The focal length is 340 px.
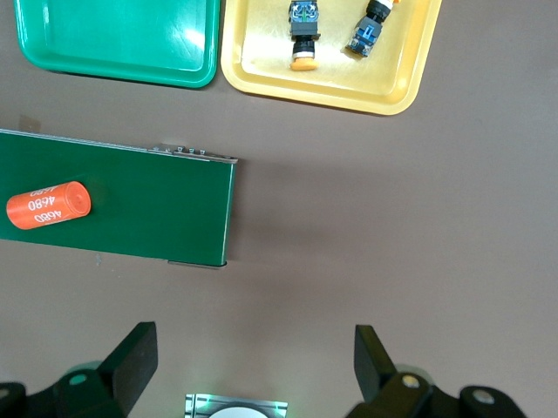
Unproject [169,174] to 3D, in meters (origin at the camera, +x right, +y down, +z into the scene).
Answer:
(-0.145, -0.047, 0.439)

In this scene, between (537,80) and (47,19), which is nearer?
(47,19)

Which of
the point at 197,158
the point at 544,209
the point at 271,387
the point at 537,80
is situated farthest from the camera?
the point at 271,387

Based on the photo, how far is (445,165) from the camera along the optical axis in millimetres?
509

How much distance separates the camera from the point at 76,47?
1.484 ft

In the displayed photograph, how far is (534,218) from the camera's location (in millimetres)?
538

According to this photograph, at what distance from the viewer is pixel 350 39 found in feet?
1.488

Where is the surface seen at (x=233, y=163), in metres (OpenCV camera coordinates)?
(-0.063, -0.062, 0.441)

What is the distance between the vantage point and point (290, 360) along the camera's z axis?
62.1 cm

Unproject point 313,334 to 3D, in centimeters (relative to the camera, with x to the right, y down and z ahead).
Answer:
(5.8, 22.3, 60.3)

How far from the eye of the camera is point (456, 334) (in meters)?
0.606

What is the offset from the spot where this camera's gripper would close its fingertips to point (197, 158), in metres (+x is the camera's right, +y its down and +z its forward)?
(-0.097, -0.128, 0.271)

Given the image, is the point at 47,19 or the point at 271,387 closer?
the point at 47,19

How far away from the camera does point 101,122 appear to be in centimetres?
48.5

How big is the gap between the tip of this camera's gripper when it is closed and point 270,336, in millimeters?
470

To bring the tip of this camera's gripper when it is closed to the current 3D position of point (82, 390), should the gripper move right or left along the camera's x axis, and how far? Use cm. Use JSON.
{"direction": "left", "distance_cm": 4.9}

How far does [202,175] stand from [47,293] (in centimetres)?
37.4

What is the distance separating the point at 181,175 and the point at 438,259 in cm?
43.0

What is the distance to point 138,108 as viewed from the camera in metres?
0.479

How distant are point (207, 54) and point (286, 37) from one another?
109mm

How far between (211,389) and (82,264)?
333mm

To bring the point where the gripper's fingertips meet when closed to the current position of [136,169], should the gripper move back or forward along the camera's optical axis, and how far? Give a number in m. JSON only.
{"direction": "forward", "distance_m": 0.272}

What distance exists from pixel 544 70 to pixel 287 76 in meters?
0.361

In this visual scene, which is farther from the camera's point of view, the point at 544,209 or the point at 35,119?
the point at 544,209

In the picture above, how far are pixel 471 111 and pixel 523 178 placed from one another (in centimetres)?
14.0

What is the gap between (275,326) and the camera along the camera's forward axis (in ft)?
1.959

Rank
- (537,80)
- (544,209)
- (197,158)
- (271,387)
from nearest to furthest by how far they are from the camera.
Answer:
(197,158) < (537,80) < (544,209) < (271,387)
